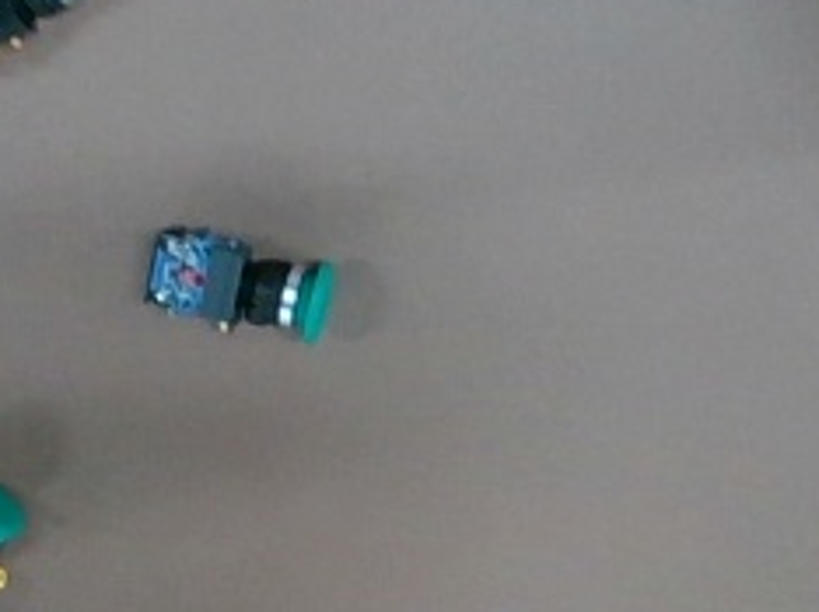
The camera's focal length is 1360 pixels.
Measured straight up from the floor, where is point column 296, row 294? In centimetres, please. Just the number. 2.4
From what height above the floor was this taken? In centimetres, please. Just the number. 60.2
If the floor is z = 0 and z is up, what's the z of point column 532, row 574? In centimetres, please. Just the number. 0.0
